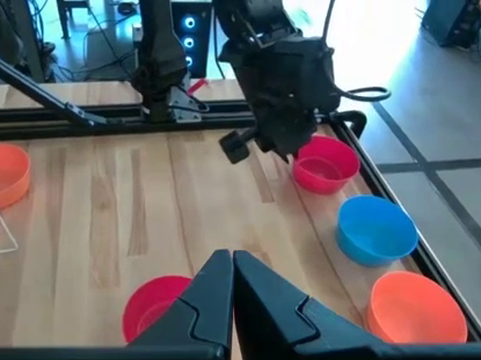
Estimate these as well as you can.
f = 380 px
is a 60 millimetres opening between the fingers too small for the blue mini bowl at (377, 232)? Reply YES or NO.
YES.
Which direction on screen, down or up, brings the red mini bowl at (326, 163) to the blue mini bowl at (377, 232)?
down
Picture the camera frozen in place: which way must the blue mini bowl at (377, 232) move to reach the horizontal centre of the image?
left
